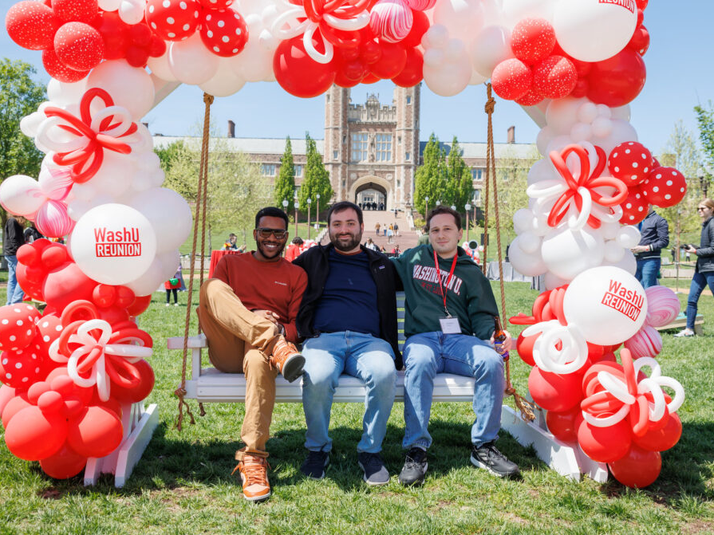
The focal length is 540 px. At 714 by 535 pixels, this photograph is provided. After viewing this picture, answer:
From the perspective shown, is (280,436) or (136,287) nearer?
(136,287)

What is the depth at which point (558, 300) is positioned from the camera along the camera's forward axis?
10.3ft

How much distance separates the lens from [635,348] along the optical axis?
304cm

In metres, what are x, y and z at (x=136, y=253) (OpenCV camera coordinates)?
(-1.19, -0.08, 2.95)

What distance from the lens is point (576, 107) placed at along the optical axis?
3260mm

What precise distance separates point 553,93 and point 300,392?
231 centimetres

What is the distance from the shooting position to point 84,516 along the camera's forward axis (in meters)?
2.59

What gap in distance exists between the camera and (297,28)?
10.3ft

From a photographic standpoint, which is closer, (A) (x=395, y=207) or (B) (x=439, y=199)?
(B) (x=439, y=199)

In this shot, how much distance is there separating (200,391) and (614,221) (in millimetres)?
2608

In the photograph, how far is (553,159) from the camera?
3143mm

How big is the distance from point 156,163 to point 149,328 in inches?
197

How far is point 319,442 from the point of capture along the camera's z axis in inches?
123

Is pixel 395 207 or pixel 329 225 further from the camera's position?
pixel 395 207

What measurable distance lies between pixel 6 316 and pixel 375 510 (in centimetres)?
209

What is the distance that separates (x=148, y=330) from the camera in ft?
25.1

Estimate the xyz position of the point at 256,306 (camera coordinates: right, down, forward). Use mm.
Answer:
(-640, 249, 3455)

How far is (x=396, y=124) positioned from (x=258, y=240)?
5417 centimetres

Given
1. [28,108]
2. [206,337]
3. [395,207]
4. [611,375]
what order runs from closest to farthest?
[611,375] → [206,337] → [28,108] → [395,207]

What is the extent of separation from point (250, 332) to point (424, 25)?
2.15 metres

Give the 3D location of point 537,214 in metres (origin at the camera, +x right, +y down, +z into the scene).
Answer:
(1.11, -0.33, 3.28)

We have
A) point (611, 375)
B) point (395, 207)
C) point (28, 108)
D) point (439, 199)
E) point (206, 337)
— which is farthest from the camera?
point (395, 207)

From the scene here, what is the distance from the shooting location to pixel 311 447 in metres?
3.13
